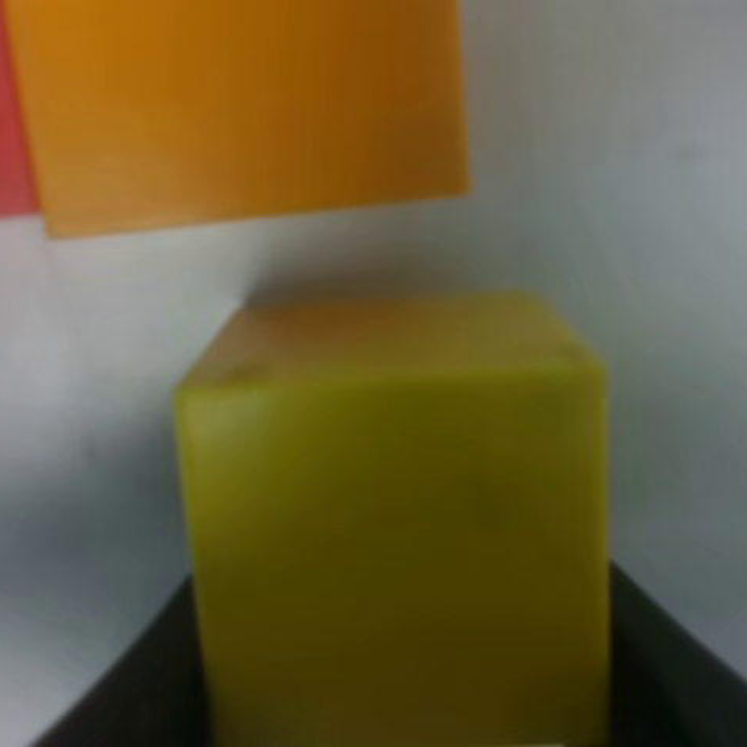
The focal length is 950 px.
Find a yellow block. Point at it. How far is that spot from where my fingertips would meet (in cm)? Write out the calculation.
Where the fingertips would meet: pixel (379, 610), depth: about 12.0 cm
Yellow block: pixel (396, 515), depth: about 8.9 cm
Ahead = object depth - fingertip depth = 8.9 - 12.0 = -3.1 cm
Right of the fingertips: about 0.1 cm
Down from the fingertips: about -1.7 cm
Distance = sqrt(ahead^2 + right^2 + down^2) = sqrt((-3.1)^2 + 0.1^2 + (-1.7)^2) = 3.5 cm
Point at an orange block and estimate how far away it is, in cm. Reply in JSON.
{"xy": [240, 101], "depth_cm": 8.9}
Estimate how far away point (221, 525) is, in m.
0.090
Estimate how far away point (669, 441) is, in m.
0.138
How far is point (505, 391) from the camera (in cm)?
8.6
